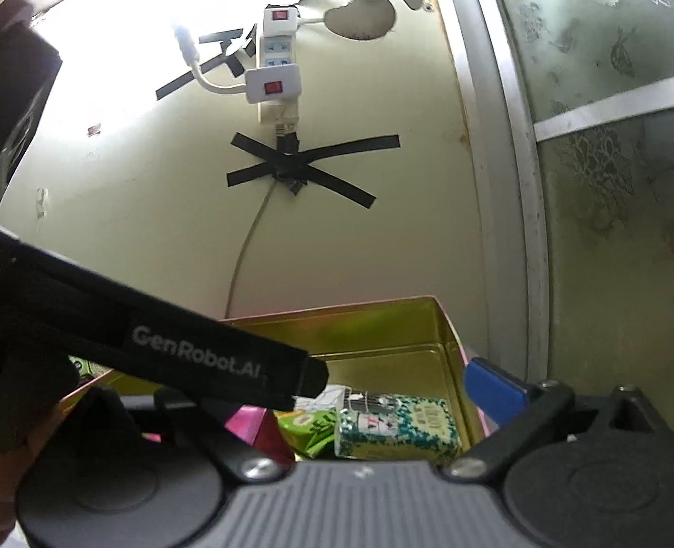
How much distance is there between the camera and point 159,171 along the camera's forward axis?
432 millimetres

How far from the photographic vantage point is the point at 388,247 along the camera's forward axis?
0.45 m

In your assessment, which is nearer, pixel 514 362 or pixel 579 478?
pixel 579 478

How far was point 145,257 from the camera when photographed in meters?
0.45

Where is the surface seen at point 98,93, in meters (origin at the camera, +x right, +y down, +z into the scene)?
(-0.370, -0.276, 0.406)

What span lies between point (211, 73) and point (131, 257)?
0.905 feet

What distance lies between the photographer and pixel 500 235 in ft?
1.36

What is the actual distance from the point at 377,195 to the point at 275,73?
7.77 inches

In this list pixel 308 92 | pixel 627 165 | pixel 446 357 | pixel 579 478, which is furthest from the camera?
pixel 308 92

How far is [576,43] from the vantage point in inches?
9.06

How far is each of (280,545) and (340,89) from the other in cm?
47.1

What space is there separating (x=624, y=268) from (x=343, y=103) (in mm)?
374

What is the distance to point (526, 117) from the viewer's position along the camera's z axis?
34.7 cm

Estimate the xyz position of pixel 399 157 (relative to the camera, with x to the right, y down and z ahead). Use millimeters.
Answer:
(78, -149, 434)

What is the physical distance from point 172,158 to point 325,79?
22.6 centimetres

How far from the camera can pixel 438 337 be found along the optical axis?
1.233 ft

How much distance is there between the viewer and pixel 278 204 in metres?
0.44

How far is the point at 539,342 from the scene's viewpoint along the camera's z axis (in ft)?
1.30

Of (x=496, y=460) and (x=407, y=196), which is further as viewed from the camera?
(x=407, y=196)

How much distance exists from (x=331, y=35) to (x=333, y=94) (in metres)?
0.09

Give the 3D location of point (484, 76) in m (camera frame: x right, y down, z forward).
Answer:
(0.181, -0.251, 0.374)

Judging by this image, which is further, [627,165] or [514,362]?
[514,362]

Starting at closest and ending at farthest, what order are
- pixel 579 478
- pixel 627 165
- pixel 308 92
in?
pixel 579 478 → pixel 627 165 → pixel 308 92
